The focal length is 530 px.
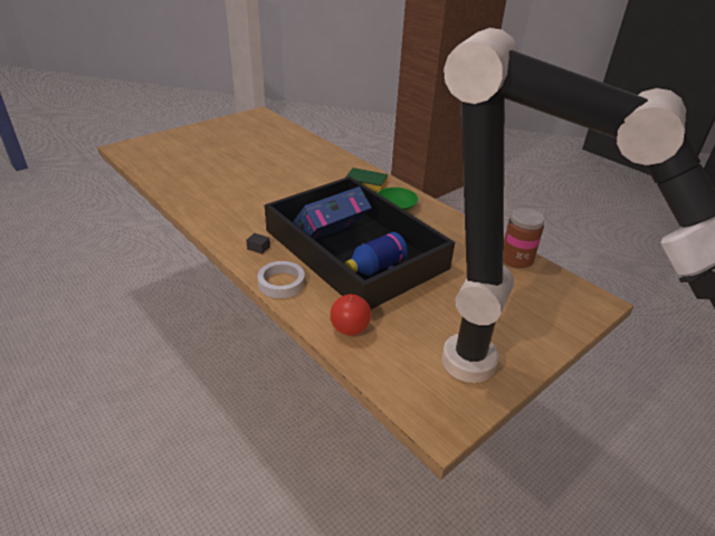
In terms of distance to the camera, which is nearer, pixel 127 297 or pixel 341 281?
pixel 341 281

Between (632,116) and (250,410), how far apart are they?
138.9cm

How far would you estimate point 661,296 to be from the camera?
7.335 feet

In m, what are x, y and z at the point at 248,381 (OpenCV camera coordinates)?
(-0.366, 0.381, 1.788)

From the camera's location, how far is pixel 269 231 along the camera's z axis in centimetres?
130.6

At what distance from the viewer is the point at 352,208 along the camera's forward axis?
1248 millimetres

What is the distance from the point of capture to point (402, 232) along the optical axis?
129.8 cm

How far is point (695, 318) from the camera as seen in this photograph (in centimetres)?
212.9

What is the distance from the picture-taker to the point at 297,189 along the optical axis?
149.6 centimetres

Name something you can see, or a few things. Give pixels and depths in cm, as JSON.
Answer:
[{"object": "sponge", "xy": [369, 178], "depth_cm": 151.1}, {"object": "block", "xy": [258, 242], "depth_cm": 123.1}, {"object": "bottle", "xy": [378, 255], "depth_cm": 115.2}]

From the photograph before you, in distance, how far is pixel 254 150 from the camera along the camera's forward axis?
5.538ft

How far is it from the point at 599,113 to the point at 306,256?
689 millimetres

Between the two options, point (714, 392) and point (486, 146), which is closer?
point (486, 146)

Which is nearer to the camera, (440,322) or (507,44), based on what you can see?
(507,44)

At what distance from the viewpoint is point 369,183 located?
1493 millimetres

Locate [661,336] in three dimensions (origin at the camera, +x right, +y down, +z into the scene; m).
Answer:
(1.165, 0.263, 2.039)

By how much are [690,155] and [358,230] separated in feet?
2.565

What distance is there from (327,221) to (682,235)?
71.6 centimetres
